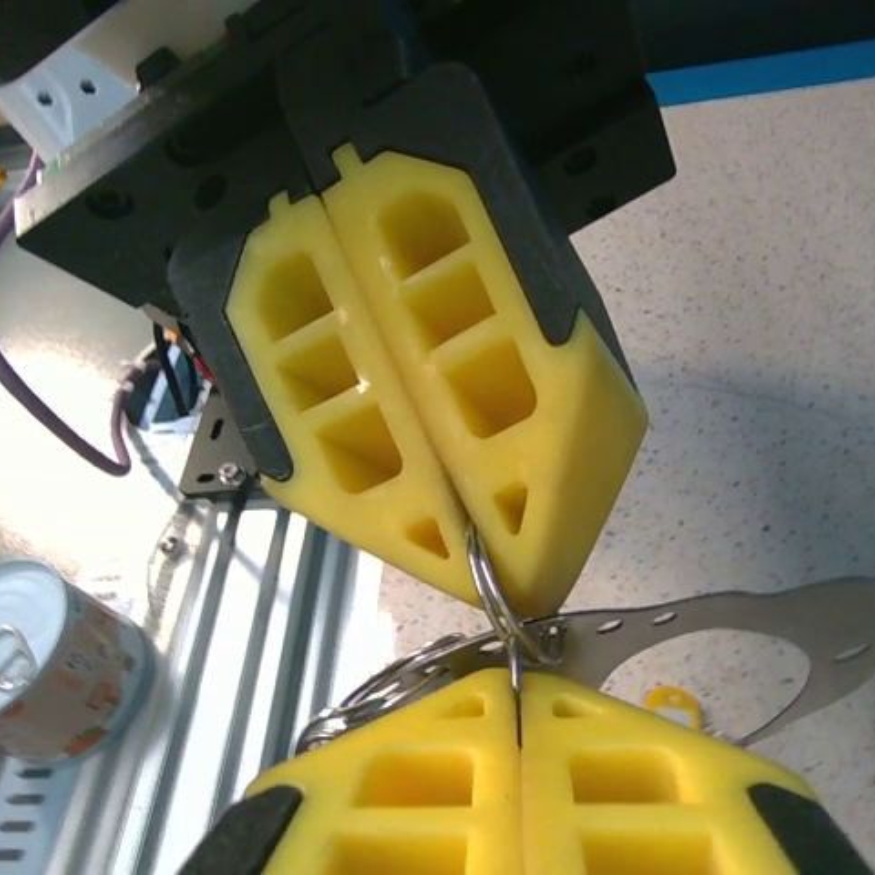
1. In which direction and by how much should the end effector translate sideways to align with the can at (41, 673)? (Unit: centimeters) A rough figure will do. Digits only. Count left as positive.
19
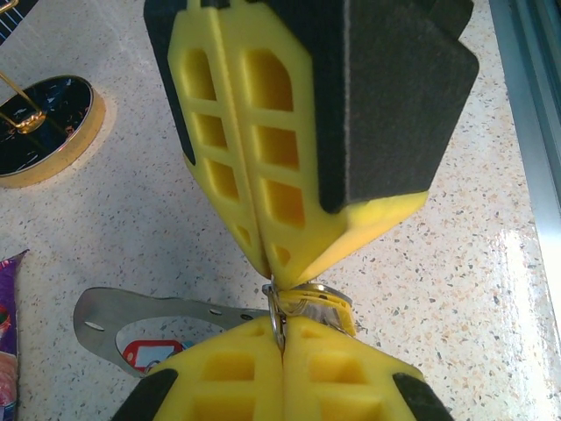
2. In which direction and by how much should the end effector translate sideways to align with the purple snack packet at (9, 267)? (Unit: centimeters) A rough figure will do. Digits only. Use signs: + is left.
24
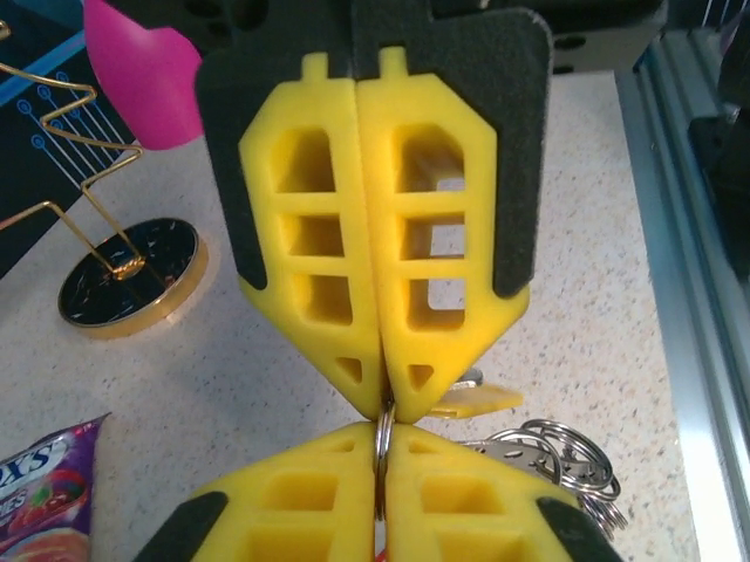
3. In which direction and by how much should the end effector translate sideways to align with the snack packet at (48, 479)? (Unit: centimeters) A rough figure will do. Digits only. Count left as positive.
23
